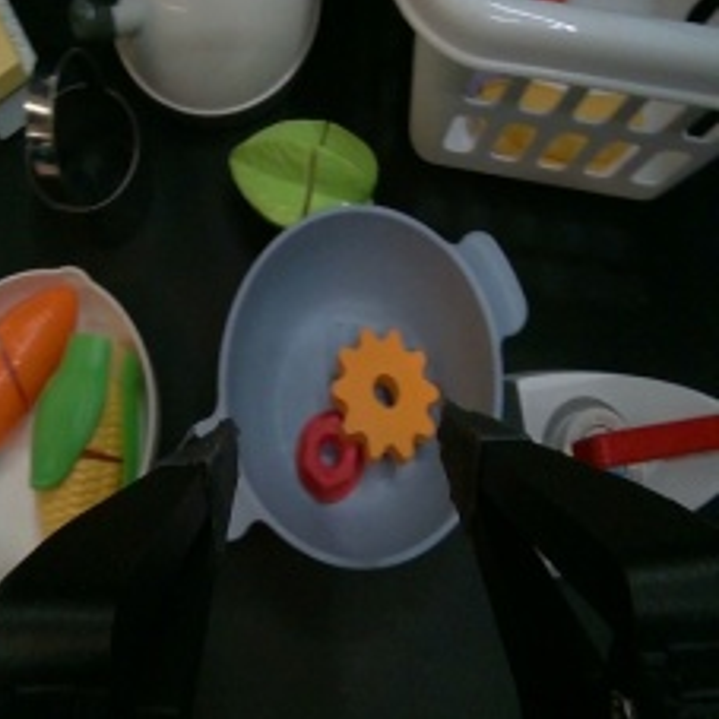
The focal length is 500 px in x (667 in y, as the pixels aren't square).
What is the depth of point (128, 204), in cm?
28.2
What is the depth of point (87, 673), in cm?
7.1
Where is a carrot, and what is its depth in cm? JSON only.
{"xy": [11, 359], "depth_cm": 23.9}
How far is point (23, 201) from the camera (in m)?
0.289
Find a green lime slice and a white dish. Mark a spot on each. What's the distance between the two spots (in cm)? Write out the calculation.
Green lime slice: at (305, 169), depth ≈ 23.4 cm
White dish: at (210, 20), depth ≈ 23.6 cm
Offset in the image plane ≈ 7.1 cm
Depth offset = 23.6 - 23.4 = 0.2 cm
Total distance = sqrt(offset in the image plane^2 + depth offset^2) = sqrt(7.1^2 + 0.2^2) = 7.1 cm
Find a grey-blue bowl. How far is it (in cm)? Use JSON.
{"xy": [432, 289], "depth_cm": 21.9}
